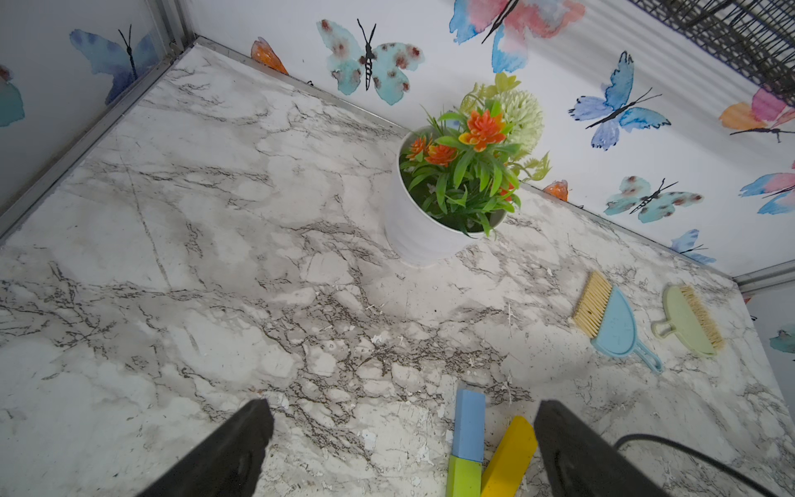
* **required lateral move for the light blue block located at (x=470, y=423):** right
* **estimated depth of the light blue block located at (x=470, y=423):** 11.5 inches
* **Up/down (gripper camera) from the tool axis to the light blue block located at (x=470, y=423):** down
